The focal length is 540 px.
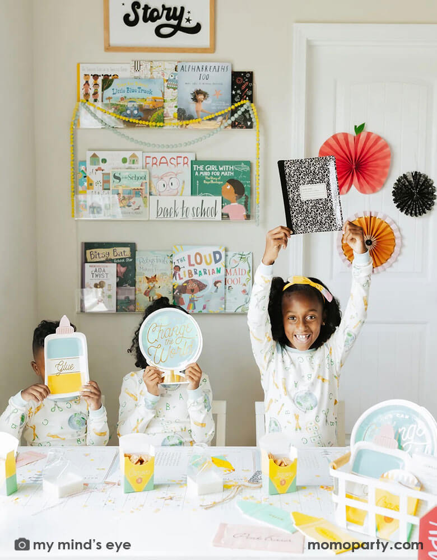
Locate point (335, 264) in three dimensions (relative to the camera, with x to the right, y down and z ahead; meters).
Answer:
(0.59, -0.08, 2.71)

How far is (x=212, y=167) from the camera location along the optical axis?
2607 millimetres

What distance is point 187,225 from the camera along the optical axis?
8.71ft

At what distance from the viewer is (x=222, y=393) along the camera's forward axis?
2.71 metres

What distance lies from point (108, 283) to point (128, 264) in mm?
132

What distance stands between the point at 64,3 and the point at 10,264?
50.2 inches

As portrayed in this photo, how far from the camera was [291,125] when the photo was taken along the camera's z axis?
8.54 feet

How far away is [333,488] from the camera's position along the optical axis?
53.7 inches

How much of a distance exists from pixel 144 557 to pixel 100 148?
6.55 feet

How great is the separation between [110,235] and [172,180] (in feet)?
1.35

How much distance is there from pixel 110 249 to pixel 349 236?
1278 millimetres

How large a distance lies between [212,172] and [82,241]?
2.36 feet

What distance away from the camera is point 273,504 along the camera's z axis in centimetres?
129

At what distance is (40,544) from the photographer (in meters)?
1.11

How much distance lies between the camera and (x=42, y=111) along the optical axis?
2607 mm

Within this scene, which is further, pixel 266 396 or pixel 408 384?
pixel 408 384

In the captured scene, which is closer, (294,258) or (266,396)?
(266,396)

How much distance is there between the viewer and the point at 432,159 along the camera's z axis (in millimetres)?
2666

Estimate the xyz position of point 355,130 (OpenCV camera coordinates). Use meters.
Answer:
(0.67, -0.73, 2.64)

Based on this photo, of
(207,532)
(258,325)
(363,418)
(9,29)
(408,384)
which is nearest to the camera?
(207,532)

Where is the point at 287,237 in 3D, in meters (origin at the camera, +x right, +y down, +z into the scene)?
(0.23, -0.14, 1.83)

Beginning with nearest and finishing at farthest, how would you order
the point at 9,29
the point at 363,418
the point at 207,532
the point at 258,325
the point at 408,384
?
the point at 207,532, the point at 363,418, the point at 258,325, the point at 9,29, the point at 408,384

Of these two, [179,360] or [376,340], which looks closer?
[179,360]
